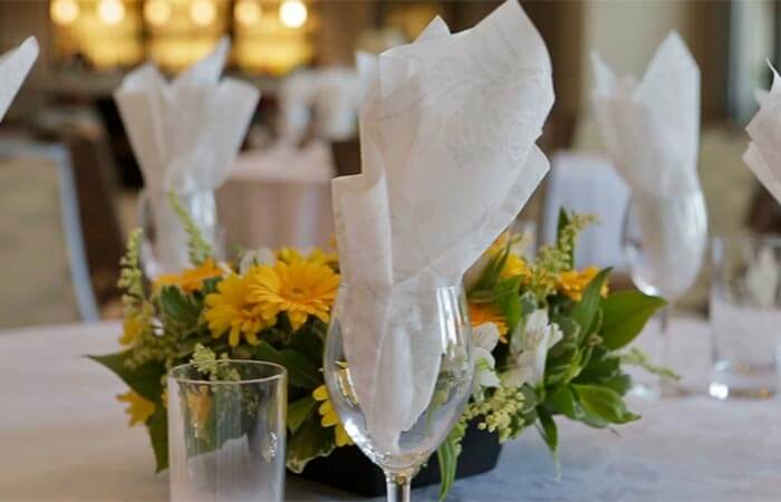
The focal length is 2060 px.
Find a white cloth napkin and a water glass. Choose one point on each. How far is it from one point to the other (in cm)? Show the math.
White cloth napkin: pixel (659, 157), depth ≈ 194.7 cm
Water glass: pixel (745, 317), depth ≈ 193.5 cm
Difference in the image plane ≈ 17.0 cm
Depth difference = 194.7 - 193.5 = 1.2 cm
Total distance = √(difference in the image plane² + depth difference²) = √(17.0² + 1.2²) = 17.0 cm
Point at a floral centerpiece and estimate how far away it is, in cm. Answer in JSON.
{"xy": [290, 321], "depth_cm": 158.5}
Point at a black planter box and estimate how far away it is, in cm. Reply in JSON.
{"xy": [372, 478], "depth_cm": 158.5}
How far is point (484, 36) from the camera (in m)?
1.410
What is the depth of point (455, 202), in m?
1.404
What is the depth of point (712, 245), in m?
1.929
